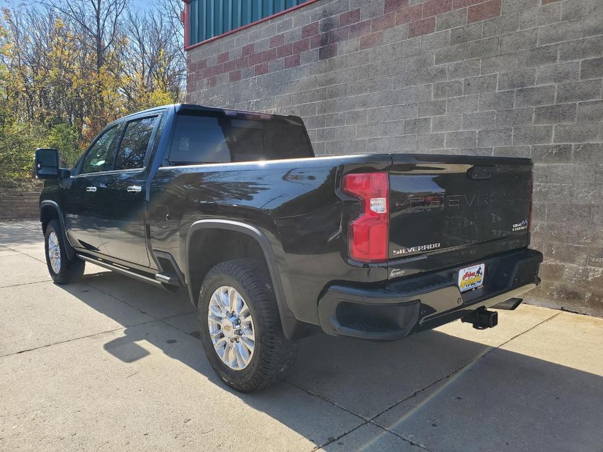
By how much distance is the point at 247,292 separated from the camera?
9.25ft

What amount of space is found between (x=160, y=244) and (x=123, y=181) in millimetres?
873

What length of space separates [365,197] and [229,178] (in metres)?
1.06

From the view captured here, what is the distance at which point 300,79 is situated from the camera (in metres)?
7.32

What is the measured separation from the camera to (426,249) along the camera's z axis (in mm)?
2506

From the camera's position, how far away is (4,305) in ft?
15.7

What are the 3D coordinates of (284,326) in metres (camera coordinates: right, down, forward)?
(-0.10, 0.59, 2.69)

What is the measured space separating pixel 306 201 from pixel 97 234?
2.94m

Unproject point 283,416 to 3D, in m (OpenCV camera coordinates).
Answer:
(-0.11, 1.13, 2.71)

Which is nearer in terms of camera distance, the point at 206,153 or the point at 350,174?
the point at 350,174

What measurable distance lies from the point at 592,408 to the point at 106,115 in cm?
2217

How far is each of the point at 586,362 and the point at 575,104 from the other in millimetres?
2555

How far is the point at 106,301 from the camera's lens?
16.3 ft

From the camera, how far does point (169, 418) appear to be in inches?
105

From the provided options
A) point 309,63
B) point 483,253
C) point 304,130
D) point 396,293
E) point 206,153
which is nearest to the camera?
point 396,293

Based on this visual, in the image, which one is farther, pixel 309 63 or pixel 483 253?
pixel 309 63

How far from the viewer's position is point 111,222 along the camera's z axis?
4316 millimetres

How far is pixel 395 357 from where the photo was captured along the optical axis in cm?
361

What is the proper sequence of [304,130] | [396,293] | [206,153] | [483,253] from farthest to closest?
1. [304,130]
2. [206,153]
3. [483,253]
4. [396,293]

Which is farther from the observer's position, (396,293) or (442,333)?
(442,333)

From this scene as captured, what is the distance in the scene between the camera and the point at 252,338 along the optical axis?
2.87 metres

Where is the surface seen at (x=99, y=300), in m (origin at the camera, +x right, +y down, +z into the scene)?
(-2.21, 0.82, 5.02)

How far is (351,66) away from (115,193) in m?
3.92
